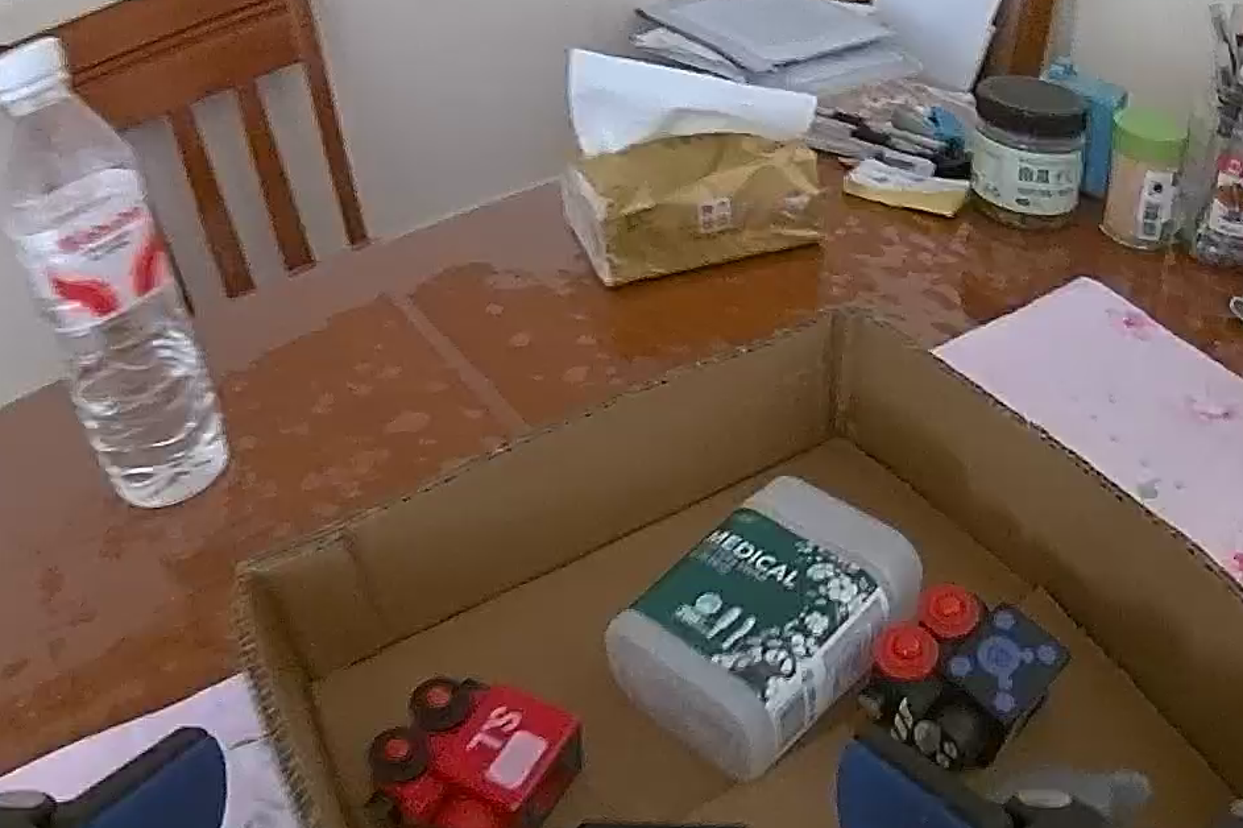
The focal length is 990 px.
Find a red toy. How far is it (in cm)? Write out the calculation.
Location: (480, 766)
Edge pixels: (396, 728), (557, 801)
Size in pixels = √((557 − 396)² + (801 − 728)²) = 177 px
Actual size ≈ 5.1 cm
Depth = focal length × actual size ÷ size in pixels = 990 × 5.1 ÷ 177 = 28.5 cm
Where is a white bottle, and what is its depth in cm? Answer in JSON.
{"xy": [85, 231], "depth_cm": 35.9}
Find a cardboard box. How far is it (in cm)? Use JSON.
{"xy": [502, 570], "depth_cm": 35.3}
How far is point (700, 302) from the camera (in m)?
0.512
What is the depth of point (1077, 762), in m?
0.266
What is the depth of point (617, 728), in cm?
30.9
